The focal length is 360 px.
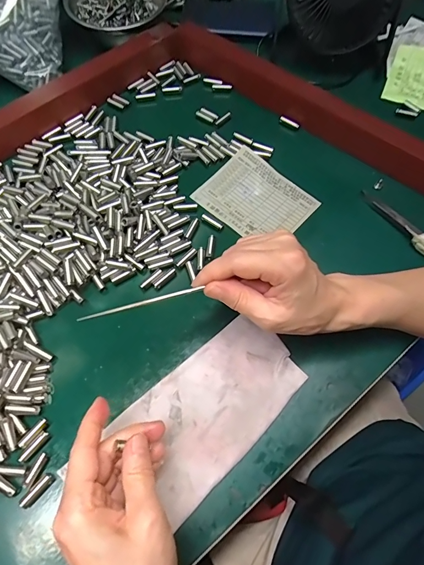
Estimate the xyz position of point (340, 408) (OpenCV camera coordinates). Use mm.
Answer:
(105, 103, 295)

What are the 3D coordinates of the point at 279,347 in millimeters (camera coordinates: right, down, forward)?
(58, 56, 314)

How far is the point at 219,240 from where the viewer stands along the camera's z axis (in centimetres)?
36.2

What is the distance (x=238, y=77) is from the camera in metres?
0.435

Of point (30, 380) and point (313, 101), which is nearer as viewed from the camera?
point (30, 380)

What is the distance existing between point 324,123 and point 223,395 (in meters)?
0.313

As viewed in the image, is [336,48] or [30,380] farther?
[336,48]

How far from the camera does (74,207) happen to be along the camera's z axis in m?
0.355

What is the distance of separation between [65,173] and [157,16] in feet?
0.856

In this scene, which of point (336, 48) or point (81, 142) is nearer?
point (81, 142)

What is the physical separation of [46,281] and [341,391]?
27.5 centimetres

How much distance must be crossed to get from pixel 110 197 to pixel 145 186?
0.126 feet

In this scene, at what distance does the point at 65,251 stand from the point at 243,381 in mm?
200

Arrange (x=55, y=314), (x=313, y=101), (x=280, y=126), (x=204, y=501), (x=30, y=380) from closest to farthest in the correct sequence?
(x=204, y=501)
(x=30, y=380)
(x=55, y=314)
(x=313, y=101)
(x=280, y=126)

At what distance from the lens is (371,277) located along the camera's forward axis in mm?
296

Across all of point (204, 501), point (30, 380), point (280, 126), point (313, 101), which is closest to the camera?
point (204, 501)

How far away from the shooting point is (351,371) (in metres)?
0.309

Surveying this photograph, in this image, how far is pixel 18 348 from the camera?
0.302 meters

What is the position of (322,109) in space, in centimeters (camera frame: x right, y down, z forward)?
(12.1, -18.9, 39.7)

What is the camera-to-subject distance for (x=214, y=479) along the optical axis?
267 mm

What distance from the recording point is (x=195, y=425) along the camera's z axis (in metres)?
0.286

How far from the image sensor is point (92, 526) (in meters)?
0.193

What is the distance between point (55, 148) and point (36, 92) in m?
0.088
